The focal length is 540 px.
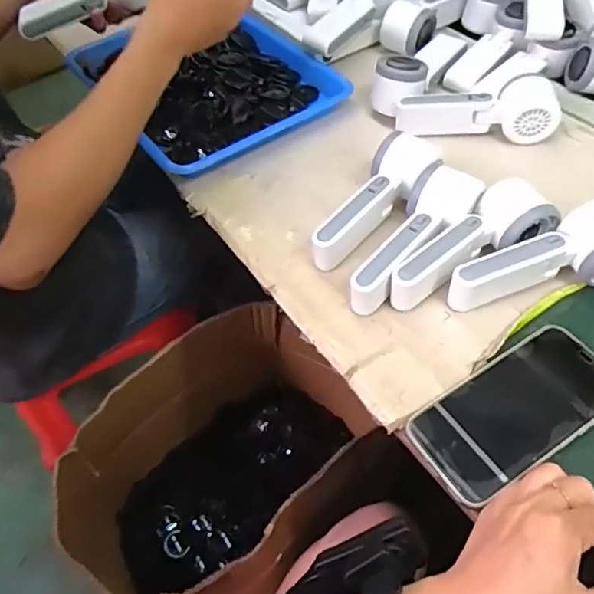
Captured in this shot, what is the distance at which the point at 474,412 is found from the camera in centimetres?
40.1

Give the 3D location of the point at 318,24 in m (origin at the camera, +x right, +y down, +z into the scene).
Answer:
(0.027, -0.350, 0.686)

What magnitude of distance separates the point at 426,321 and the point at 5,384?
0.526m

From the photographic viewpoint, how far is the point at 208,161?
22.85 inches

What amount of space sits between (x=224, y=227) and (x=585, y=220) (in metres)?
0.332

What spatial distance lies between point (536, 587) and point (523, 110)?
1.531ft

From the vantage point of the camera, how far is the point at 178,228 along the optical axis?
0.838 m

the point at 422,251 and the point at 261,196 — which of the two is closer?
the point at 422,251

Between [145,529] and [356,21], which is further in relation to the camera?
[145,529]

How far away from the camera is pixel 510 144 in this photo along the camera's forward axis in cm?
59.2

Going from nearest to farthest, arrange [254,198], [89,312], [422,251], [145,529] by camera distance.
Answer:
[422,251], [254,198], [89,312], [145,529]

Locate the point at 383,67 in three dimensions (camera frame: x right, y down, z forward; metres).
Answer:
(0.099, -0.261, 0.609)

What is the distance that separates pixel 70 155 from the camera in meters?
0.411

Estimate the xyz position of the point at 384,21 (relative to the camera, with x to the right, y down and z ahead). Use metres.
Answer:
(0.115, -0.364, 0.703)

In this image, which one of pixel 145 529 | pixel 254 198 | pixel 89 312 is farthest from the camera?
pixel 145 529

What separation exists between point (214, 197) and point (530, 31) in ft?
1.377

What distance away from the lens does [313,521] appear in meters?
0.682

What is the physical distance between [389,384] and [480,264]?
12.4 cm

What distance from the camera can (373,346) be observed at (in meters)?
0.453

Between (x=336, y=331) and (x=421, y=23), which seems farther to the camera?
(x=421, y=23)

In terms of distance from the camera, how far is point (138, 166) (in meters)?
0.781

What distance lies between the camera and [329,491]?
687 mm

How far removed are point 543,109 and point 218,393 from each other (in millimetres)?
671
